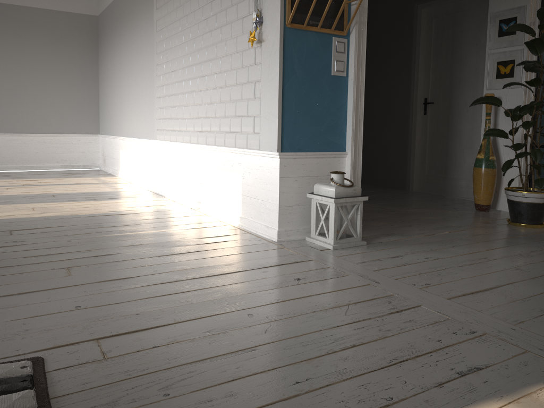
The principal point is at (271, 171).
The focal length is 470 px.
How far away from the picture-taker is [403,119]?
5980 millimetres

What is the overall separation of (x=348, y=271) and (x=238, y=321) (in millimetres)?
867

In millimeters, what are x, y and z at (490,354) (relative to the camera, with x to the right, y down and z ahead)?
(741, 619, 1593)

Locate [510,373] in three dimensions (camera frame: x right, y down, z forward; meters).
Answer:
(0.75, 0.63, 1.47)

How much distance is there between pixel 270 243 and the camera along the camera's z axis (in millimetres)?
3090

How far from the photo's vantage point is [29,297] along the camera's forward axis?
2039mm

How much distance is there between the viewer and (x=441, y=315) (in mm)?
1922

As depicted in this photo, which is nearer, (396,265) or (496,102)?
(396,265)

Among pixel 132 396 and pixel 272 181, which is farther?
pixel 272 181

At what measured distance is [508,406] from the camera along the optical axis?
1.29m

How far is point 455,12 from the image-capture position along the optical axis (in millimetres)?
5399

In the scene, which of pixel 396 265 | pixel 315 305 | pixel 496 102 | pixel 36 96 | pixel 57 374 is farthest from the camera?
pixel 36 96

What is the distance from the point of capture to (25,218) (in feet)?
12.2

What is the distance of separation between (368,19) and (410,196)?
8.52 ft

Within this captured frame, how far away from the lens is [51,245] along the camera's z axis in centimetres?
291

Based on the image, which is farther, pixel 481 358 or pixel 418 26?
pixel 418 26

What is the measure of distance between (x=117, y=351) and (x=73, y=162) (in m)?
7.14

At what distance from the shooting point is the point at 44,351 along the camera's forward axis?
155 centimetres

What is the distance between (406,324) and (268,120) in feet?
5.64

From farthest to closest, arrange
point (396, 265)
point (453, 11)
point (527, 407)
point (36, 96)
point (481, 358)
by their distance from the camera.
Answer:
point (36, 96) → point (453, 11) → point (396, 265) → point (481, 358) → point (527, 407)

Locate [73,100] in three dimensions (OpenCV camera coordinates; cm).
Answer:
(-337, -121, 796)

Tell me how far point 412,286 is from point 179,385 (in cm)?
132

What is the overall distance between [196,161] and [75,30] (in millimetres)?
4941
